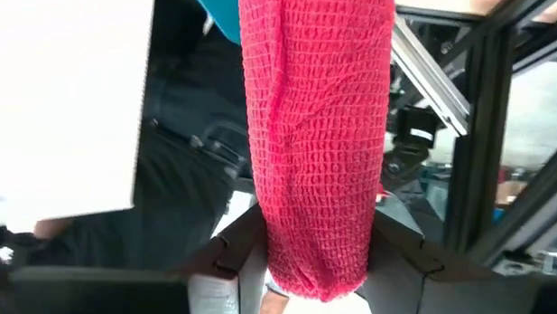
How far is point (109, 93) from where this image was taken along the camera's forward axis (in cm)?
21.6

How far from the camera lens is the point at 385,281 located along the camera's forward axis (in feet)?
0.25

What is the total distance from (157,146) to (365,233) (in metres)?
0.57

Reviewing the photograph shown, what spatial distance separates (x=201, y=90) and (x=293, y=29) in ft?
1.72

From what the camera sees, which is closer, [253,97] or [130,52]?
[253,97]

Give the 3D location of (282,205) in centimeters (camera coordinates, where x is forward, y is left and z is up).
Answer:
(8.4, -0.1, -1.4)

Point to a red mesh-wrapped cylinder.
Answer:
(317, 132)

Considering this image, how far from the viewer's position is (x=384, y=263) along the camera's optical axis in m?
0.07

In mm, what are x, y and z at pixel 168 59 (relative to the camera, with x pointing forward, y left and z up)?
(570, 212, 188)

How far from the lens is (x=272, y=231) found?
0.288 feet

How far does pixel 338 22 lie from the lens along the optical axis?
0.07 metres

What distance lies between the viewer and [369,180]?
8.4 cm

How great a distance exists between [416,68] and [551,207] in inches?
5.80

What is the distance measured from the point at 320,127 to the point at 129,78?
0.21m

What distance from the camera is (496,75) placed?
0.796 ft

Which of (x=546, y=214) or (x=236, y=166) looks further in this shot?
(x=236, y=166)

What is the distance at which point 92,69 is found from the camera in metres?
0.20

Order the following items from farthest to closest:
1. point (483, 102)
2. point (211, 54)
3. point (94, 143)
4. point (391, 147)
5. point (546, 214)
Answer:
point (211, 54), point (391, 147), point (483, 102), point (94, 143), point (546, 214)
